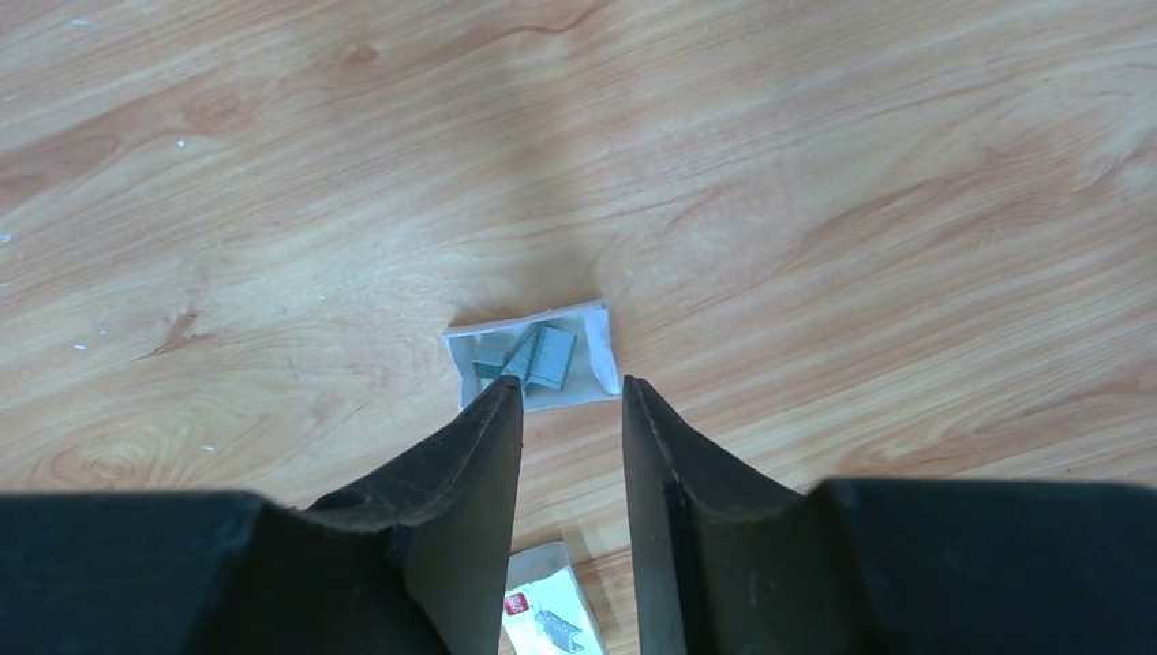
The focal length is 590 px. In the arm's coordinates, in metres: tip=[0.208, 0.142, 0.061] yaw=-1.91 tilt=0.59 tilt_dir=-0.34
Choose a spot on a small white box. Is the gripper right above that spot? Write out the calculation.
Small white box: pixel (592, 385)
Where the gripper would land: (555, 342)
Gap right in the image ~ 0.011 m
Gap up in the image ~ -0.014 m
Image right, in the arm's axes = (cos(yaw), sin(yaw)) = (cos(-1.91), sin(-1.91)) = (-0.333, -0.943)
Image up, in the arm's axes = (-sin(yaw), cos(yaw)) = (0.943, -0.333)
Move = gap right * image right + gap up * image up = 0.011 * (-0.333, -0.943) + (-0.014) * (0.943, -0.333) = (-0.017, -0.006) m
New position = tip + move = (0.208, 0.142) + (-0.017, -0.006) = (0.191, 0.136) m
Length of the move = sqrt((-0.017)**2 + (-0.006)**2) = 0.018 m
Lined up (within 0.02 m)? 0.018 < 0.02, so yes
